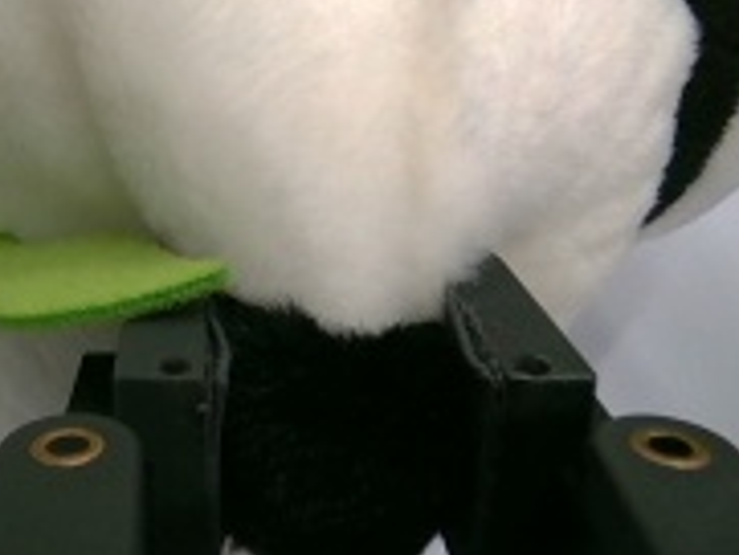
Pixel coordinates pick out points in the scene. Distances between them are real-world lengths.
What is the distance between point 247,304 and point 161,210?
13 mm

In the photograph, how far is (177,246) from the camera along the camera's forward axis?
91 millimetres

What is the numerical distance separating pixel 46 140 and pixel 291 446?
4.1 centimetres

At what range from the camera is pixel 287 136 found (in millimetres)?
90

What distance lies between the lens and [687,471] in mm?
71

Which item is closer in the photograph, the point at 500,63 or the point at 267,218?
the point at 267,218

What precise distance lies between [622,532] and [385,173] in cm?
3.9

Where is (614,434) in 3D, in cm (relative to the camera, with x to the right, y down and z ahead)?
(1.9, 1.3, 7.5)

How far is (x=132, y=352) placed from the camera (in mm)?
77

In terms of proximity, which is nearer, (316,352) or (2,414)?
(316,352)

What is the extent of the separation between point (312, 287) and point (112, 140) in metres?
0.025

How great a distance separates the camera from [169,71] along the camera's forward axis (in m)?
0.097

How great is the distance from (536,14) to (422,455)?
57 mm

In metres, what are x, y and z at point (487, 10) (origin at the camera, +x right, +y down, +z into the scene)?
(0.014, -0.032, 0.110)

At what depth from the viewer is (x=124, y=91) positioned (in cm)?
9.3

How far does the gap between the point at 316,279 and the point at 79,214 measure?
2.9cm

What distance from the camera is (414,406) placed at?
0.292 feet

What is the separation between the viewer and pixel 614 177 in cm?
10.8

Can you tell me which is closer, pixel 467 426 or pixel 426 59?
pixel 467 426

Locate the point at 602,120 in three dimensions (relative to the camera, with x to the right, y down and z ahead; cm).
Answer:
(2.7, -1.8, 10.8)

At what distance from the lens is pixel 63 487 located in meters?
0.062
